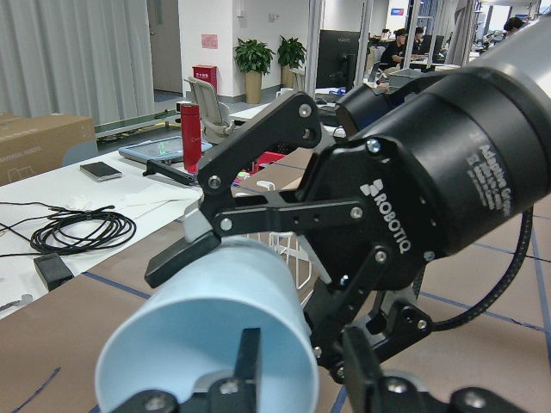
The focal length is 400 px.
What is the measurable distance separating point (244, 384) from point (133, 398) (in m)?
0.030

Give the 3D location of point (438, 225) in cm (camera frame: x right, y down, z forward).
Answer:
(7.0, 0.8, 17.3)

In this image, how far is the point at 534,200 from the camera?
17.7 centimetres

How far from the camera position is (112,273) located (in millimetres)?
688

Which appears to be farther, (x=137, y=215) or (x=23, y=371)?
(x=137, y=215)

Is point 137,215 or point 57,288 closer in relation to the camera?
point 57,288

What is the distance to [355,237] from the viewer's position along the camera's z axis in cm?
18.6

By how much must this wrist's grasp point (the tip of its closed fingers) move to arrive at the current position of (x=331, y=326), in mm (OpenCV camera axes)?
(14, -1, 31)

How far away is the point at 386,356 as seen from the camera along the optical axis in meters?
0.204

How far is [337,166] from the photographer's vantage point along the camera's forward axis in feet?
0.575

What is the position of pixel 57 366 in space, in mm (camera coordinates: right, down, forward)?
(-278, 200, 503)

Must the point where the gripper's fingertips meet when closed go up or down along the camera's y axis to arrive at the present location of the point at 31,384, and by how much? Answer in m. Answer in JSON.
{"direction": "down", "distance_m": 0.154}

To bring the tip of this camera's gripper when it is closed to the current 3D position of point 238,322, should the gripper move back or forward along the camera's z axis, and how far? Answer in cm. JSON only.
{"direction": "forward", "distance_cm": 2.1}

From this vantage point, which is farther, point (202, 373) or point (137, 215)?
point (137, 215)

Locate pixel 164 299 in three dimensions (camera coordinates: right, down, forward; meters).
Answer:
(-0.038, 0.031, 0.135)

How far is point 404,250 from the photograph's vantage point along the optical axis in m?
0.192

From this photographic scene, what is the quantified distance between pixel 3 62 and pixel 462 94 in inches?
155.84

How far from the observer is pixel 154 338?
167 mm

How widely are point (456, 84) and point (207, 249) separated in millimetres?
132

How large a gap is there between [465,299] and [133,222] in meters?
0.772

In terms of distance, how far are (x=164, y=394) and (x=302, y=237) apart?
0.094m

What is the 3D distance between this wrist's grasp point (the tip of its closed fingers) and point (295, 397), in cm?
2.1

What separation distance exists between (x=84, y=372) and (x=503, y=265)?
2.420 feet

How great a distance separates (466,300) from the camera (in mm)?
666

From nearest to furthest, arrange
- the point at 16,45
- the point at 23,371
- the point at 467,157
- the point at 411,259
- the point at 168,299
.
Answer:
1. the point at 168,299
2. the point at 467,157
3. the point at 411,259
4. the point at 23,371
5. the point at 16,45

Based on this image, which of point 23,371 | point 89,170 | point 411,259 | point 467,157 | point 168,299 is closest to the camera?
point 168,299

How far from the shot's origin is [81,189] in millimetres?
1196
